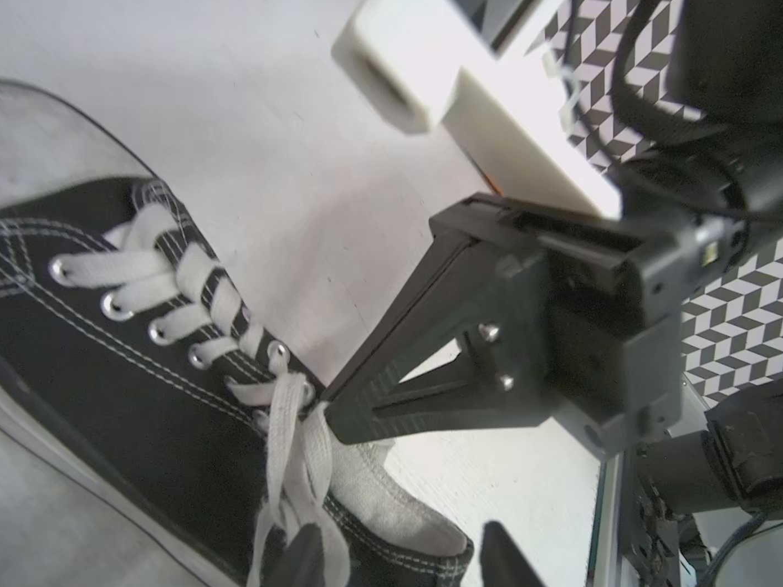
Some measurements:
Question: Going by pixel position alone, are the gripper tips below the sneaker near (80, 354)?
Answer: yes

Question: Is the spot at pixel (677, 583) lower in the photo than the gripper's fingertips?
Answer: yes

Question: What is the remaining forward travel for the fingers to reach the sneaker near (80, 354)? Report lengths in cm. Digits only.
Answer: 4.0

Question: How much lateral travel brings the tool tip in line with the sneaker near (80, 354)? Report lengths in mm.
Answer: 97 to the left

